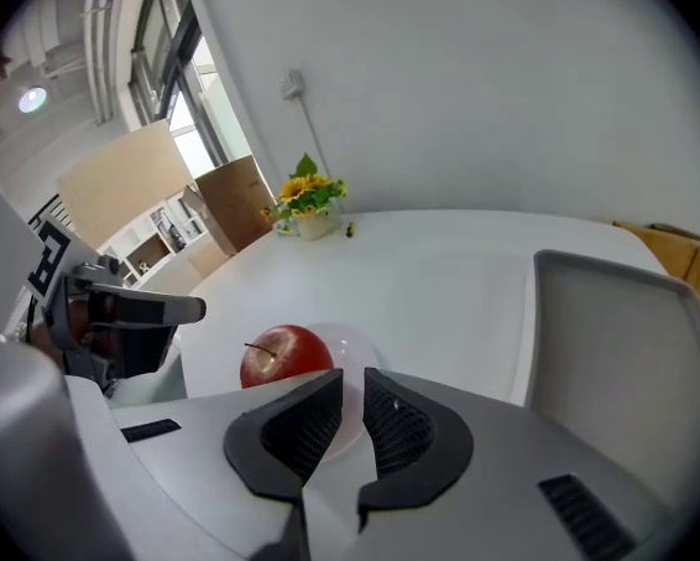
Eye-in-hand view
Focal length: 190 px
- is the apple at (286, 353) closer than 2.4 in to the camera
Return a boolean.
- False
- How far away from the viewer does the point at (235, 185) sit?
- 77.3 cm.
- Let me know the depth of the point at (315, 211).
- 43.8 cm.
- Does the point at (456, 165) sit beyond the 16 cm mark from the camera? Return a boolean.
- True
